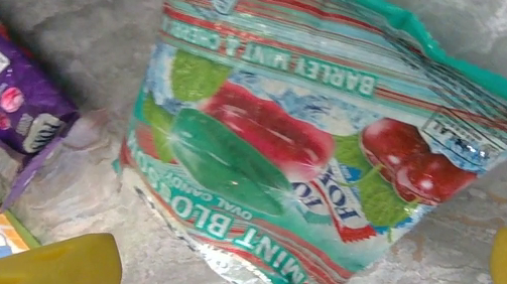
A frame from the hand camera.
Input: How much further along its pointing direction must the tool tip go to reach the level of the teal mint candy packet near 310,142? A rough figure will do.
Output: 3 cm
